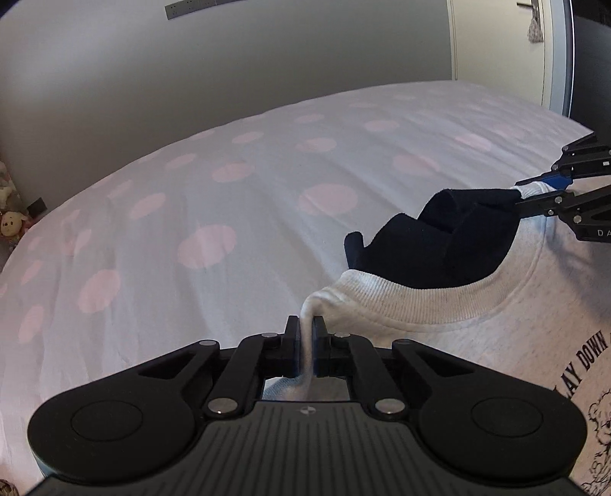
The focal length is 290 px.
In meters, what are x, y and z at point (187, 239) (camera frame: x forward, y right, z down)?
(0.295, -0.132, -0.019)

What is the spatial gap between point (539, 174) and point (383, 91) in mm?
517

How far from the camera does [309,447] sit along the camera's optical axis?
0.05m

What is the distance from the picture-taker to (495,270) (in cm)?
18.0

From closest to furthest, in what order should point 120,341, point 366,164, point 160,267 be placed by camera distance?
1. point 120,341
2. point 160,267
3. point 366,164

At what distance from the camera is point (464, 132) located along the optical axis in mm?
402

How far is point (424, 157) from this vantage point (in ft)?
1.15

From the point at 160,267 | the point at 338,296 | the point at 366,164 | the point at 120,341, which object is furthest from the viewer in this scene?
the point at 366,164

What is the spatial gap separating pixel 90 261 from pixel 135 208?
118 mm

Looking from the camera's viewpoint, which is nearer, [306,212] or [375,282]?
[375,282]

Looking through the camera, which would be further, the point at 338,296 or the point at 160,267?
the point at 160,267

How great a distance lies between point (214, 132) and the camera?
23.46 inches

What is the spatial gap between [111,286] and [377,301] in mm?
276

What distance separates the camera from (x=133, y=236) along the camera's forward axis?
1.064ft

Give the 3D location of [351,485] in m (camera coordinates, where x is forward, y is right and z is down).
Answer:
(0.038, 0.008, 0.041)

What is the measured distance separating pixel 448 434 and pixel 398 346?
4.6cm

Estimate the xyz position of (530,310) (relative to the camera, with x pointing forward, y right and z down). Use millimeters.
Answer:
(161, 168, 41)

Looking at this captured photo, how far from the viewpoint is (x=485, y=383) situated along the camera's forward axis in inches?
2.37

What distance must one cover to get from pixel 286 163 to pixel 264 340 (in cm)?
33.2

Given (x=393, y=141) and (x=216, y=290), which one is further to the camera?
(x=393, y=141)

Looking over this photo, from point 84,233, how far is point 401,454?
1.709 feet

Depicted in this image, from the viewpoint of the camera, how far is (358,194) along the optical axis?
30.3 cm

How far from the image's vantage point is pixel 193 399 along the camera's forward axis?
0.07 metres
